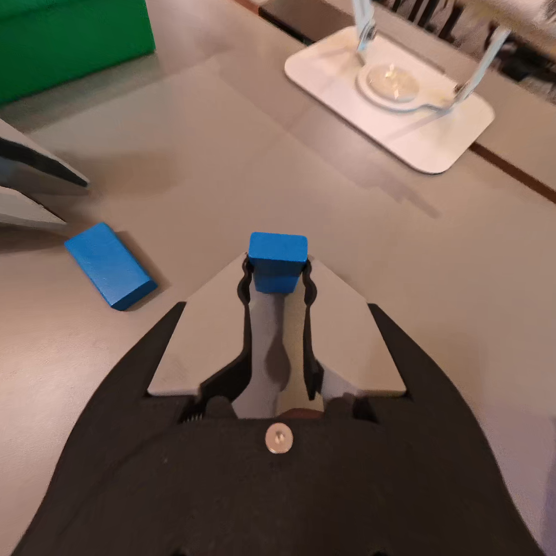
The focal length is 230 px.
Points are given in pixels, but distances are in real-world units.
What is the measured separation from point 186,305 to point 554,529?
25.7cm

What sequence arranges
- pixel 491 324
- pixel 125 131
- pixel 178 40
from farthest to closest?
pixel 178 40, pixel 125 131, pixel 491 324

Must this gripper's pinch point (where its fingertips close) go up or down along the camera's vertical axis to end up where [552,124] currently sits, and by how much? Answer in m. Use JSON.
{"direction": "up", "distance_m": 0.180}

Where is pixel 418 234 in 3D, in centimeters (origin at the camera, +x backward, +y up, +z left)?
(-21.4, 4.0, -12.9)

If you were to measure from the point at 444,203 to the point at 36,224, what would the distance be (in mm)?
331

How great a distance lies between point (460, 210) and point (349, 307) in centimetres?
21.9

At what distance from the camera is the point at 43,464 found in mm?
130

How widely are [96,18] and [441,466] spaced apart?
0.379 m

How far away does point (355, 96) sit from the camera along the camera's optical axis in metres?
0.270

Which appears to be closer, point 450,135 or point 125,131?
point 125,131

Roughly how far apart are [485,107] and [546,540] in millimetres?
408

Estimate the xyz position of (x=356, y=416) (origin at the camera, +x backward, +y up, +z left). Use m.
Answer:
(-0.066, -0.039, -0.022)

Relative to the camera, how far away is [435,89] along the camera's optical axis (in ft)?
0.946

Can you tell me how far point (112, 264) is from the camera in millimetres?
160

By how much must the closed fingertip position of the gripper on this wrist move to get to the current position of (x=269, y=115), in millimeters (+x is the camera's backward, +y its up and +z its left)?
(-98, 160, 9)

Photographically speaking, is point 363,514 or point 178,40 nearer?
point 363,514

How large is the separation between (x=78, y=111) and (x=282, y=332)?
28.5 cm

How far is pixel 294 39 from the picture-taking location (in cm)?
30.6

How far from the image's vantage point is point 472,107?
285 millimetres

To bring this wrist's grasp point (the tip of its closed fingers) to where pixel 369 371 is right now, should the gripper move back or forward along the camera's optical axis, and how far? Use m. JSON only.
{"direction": "back", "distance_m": 0.085}

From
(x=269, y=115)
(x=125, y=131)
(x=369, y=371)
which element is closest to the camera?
(x=369, y=371)

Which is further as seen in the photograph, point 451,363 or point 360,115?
point 360,115

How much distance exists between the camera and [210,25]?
0.296 m

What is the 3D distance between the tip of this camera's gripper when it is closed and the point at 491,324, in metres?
0.185

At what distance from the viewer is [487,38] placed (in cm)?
114.0

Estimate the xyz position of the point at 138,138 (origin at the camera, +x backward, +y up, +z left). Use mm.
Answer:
(-220, 132, 132)

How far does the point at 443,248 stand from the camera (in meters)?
0.211
